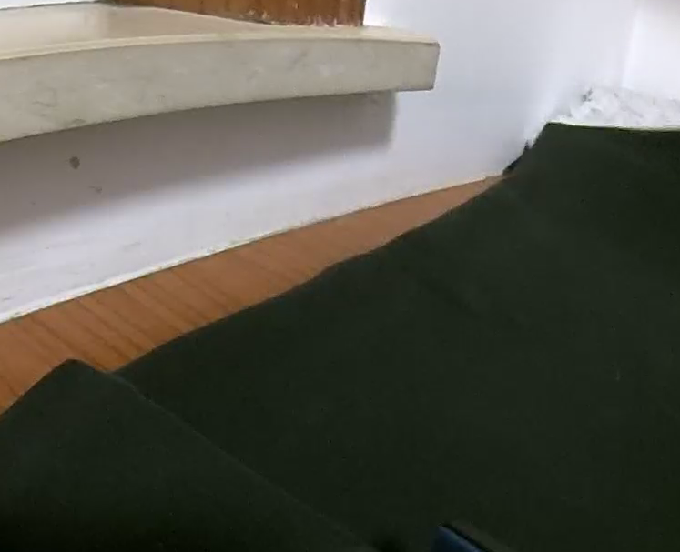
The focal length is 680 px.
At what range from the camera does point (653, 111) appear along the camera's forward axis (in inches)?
24.94

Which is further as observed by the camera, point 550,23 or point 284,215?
point 550,23

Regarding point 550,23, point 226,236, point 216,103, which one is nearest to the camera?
point 216,103

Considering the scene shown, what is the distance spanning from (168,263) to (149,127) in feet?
0.22

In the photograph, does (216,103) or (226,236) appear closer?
(216,103)

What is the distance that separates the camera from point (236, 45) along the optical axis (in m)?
0.24

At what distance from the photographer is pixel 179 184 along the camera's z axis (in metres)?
0.30

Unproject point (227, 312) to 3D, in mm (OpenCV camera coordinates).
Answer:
(-48, 15, 284)

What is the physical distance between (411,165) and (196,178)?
179 mm

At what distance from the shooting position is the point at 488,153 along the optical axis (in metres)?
0.52

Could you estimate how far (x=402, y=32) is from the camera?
1.104 feet

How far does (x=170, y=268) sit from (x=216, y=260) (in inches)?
0.98

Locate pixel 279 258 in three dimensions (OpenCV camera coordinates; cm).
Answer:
(-3.0, -0.9, 33.8)

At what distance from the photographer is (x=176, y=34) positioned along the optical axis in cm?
22.3

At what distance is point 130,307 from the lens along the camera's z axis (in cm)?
27.1

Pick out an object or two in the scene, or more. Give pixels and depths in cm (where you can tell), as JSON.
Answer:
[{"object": "dark garment", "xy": [471, 360]}, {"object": "windowsill", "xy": [15, 67], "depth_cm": 17.3}]

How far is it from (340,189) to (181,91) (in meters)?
0.17

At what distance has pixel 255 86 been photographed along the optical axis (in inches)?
10.02
